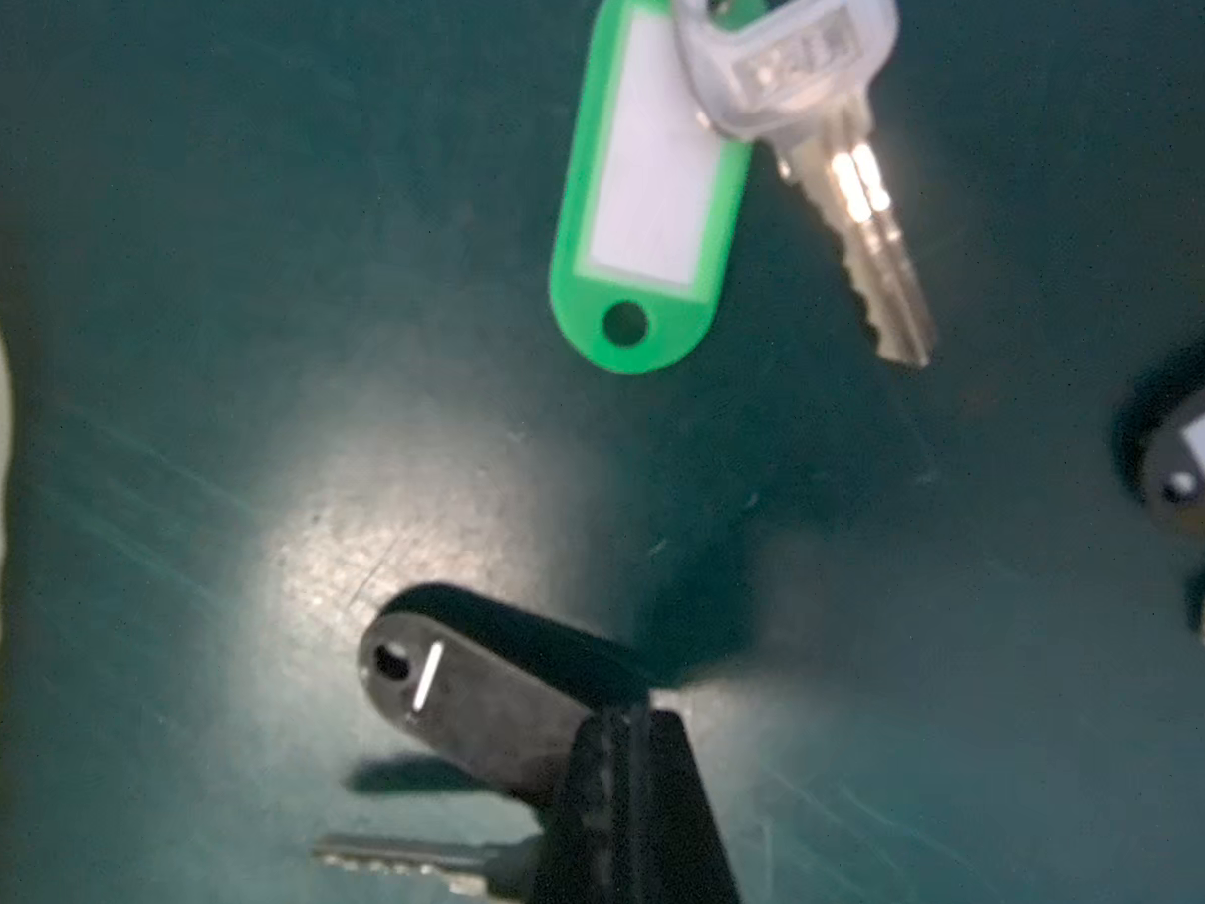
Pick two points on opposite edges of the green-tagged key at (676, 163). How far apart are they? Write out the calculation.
True size ≈ 2.2 cm
Endpoints: (571, 144), (747, 176)
Apparent size = sqrt((747 - 571)^2 + (176 - 144)^2) = 179 px
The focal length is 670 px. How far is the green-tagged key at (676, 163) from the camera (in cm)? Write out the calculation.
Distance from the camera = focal length * true size / apparent size = 670 * 2.2 / 179 = 8.2 cm
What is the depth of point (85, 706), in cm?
11.7
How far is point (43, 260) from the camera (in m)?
0.098
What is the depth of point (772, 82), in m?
0.079
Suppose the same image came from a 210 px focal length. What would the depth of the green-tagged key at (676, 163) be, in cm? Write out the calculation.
Distance from the camera = focal length * true size / apparent size = 210 * 2.2 / 179 = 2.6 cm
